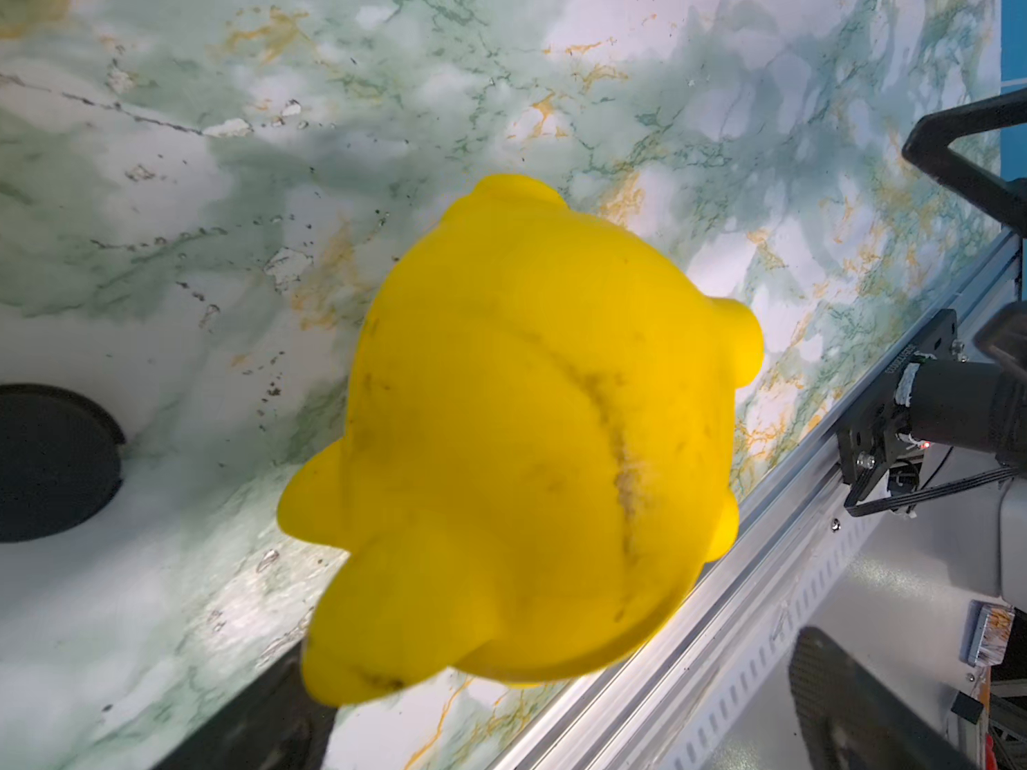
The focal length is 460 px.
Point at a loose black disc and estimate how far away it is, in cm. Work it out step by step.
Position in the image: (10, 463)
Edge pixels: (8, 384), (8, 542)
Size in the image = 542 - 384 = 158 px
True size ~ 3.5 cm
Depth = focal length * true size / size in the image = 460 * 3.5 / 158 = 10.2 cm
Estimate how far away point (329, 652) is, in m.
0.071
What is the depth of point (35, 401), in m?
0.110
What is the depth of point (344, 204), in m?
0.145
